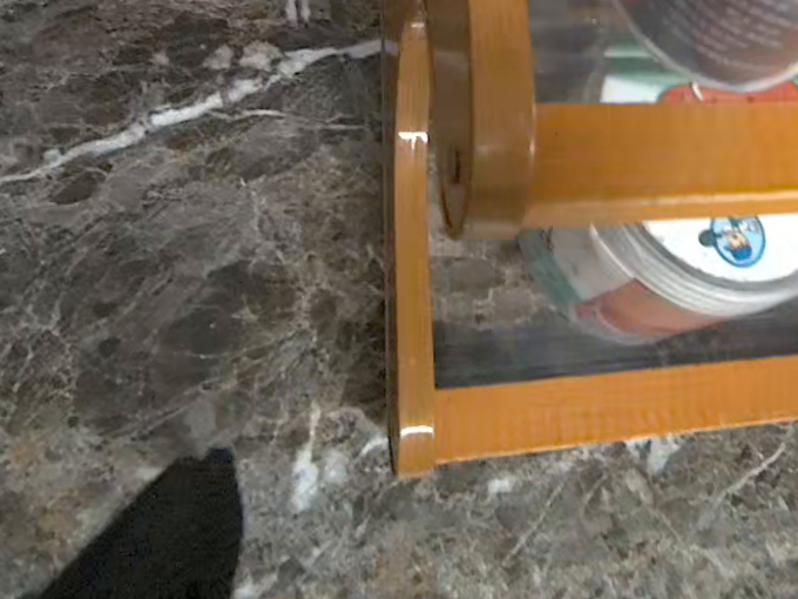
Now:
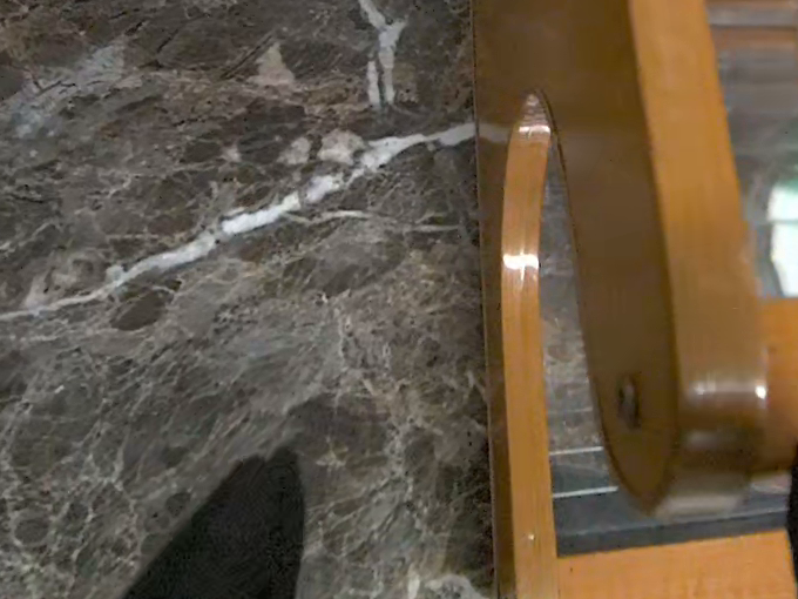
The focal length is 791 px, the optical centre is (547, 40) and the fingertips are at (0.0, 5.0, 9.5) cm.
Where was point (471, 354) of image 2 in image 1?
[371, 231]
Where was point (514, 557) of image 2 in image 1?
[398, 378]
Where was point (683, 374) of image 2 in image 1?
[476, 141]
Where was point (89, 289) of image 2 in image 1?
[29, 169]
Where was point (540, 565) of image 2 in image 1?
[419, 388]
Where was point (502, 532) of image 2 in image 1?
[392, 369]
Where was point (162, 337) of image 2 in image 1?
[95, 211]
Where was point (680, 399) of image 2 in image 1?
[473, 159]
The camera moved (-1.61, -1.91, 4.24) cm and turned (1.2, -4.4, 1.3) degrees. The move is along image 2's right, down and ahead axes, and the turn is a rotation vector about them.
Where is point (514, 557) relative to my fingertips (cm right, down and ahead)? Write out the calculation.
Match in image 1: (398, 378)
Lens distortion: small
Without the rotation = (398, 378) rotated by (-1.2, 4.4, -1.3) degrees = (467, 397)
Shift in y = 397 - 557 = -160 px
Pixels from centre = 397 - 40 = 357 px
Depth = (focal length × move down - pixels from centre × move ahead) / shift = (791 × (-1.91) - 357 × 4.24) / (-160) = (-1510.81 - 1513.68) / (-160) = -3024.49 / (-160) = 18.9 cm
Right of the camera ≈ -0.8 cm
Down from the camera ≈ 11.6 cm
Offset = (right, down, depth) - fingertips = (-0.8, 11.6, 18.9) - (0.0, 5.0, 9.5) = (-0.8, 6.6, 9.4) cm
Is that point where the fingertips would close? no
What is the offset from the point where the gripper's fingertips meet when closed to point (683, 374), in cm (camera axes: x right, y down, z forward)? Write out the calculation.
Match in image 1: (476, 141)
Lens distortion: small
Without the rotation = (476, 141) rotated by (-1.2, 4.4, -1.3) degrees = (539, 158)
Shift in y = 158 - 374 = -216 px
Pixels from centre = 158 - 40 = 118 px
Depth = (focal length × move down - pixels from centre × move ahead) / shift = (791 × (-1.91) - 118 × 4.24) / (-216) = (-1510.81 - 500.32) / (-216) = -2011.13 / (-216) = 9.3 cm
Right of the camera ≈ 1.6 cm
Down from the camera ≈ 3.7 cm
Offset = (right, down, depth) - fingertips = (1.6, 3.7, 9.3) - (0.0, 5.0, 9.5) = (1.6, -1.3, -0.2) cm
Is that point where the fingertips would close? maybe
